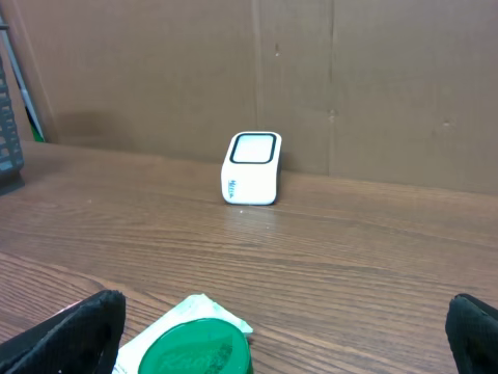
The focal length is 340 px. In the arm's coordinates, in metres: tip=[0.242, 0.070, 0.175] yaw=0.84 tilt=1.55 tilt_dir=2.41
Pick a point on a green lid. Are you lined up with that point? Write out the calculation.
Green lid: pixel (201, 347)
Spot straight below the gripper: below the picture
Offset right in the picture ≈ -0.055 m
Offset up in the picture ≈ 0.074 m
Picture right, in the arm's axes = (cos(yaw), sin(yaw)) = (cos(0.84), sin(0.84)) = (0.667, 0.745)
Picture up, in the arm's axes = (-sin(yaw), cos(yaw)) = (-0.745, 0.667)
Move = offset right × picture right + offset up × picture up = -0.055 × (0.667, 0.745) + 0.074 × (-0.745, 0.667) = (-0.092, 0.008) m
Target = tip + move = (0.242, 0.070) + (-0.092, 0.008) = (0.150, 0.078) m
Distance to move = √((-0.092)² + 0.008²) = 0.092 m
Lined up (within 0.02 m)? 0.092 ≥ 0.02, so no
